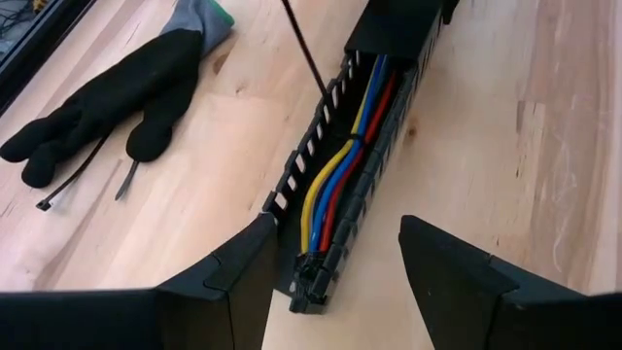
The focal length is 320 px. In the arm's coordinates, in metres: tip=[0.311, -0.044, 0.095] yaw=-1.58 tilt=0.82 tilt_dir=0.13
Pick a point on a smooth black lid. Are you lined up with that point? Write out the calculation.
Smooth black lid: at (389, 28)
Spot straight below the gripper: (354, 278)
Offset right in the image ≈ 0.034 m
Offset up in the image ≈ 0.149 m
Image right, in the arm's axes = (cos(yaw), sin(yaw)) = (cos(-1.58), sin(-1.58)) = (-0.009, -1.000)
Image up, in the arm's axes = (-sin(yaw), cos(yaw)) = (1.000, -0.009)
Move = offset right × image right + offset up × image up = 0.034 × (-0.009, -1.000) + 0.149 × (1.000, -0.009) = (0.149, -0.035) m
Target = tip + move = (0.311, -0.044) + (0.149, -0.035) = (0.460, -0.079) m
Distance to move = √(0.149² + (-0.035)²) = 0.153 m
Lined up (within 0.02 m)? 0.153 ≥ 0.02, so no
